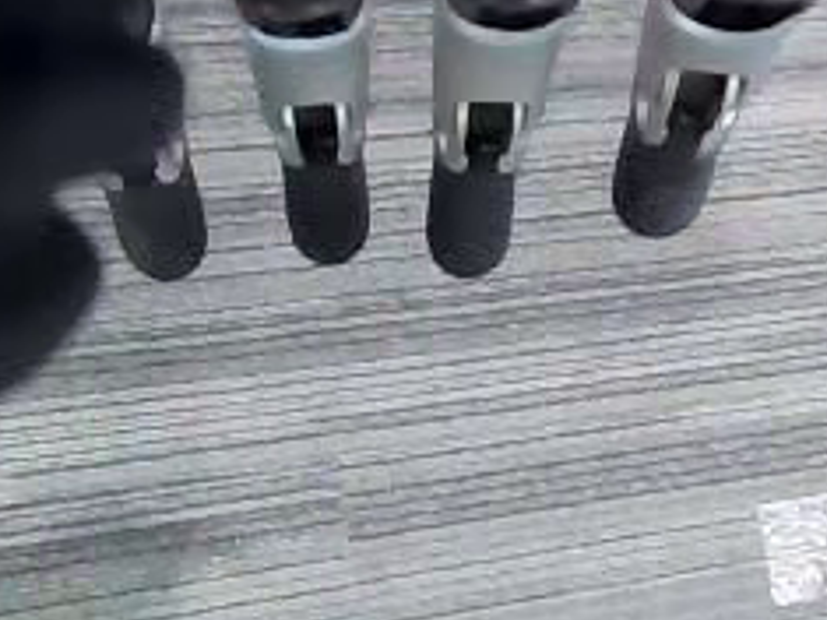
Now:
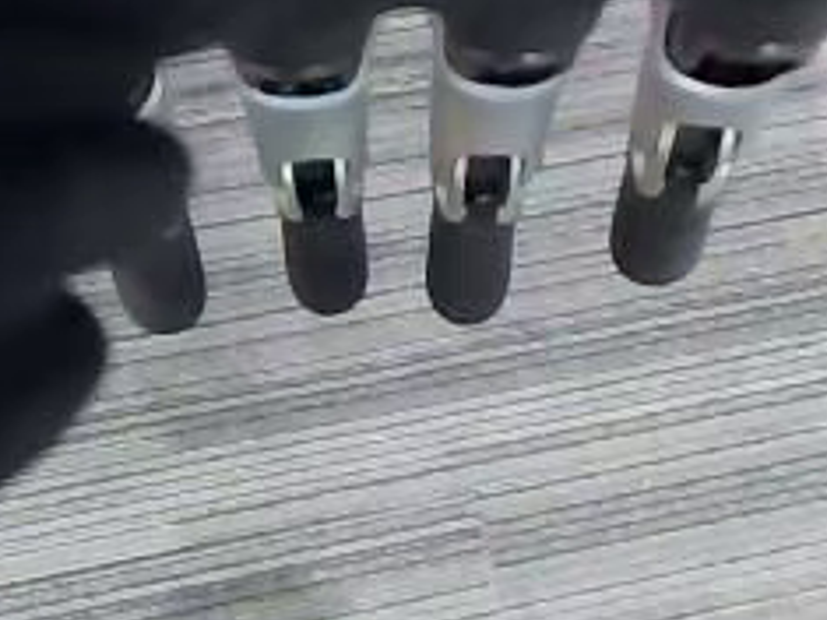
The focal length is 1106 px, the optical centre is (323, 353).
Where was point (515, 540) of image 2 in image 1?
[374, 513]
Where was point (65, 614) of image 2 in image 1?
out of view
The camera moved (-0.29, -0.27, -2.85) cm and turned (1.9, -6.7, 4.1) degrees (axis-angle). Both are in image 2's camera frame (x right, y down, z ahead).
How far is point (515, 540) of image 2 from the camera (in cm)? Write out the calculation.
Same point in image 1: (374, 513)
Lens distortion: small
Without the rotation = (374, 513) rotated by (-1.9, 6.7, -4.1) degrees = (518, 544)
Shift in y = 544 - 540 = 4 px, too small to triangulate
Depth ~ 60.7 cm
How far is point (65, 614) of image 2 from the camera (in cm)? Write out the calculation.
Same point in image 1: out of view, so can't triangulate
Depth ~ 58.5 cm
